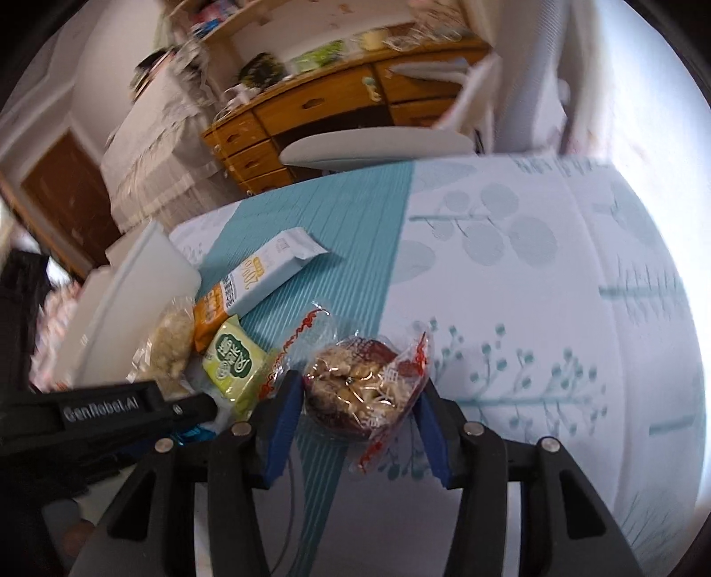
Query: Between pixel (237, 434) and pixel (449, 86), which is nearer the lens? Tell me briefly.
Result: Pixel (237, 434) is nearer the lens.
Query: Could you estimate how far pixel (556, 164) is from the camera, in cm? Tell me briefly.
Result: Close to 17.3 centimetres.
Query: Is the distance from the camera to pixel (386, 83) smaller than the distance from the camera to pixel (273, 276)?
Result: no
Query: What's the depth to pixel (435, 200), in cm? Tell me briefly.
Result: Looks like 19.5 centimetres.
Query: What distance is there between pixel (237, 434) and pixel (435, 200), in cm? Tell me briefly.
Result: I'd say 19.9 centimetres.
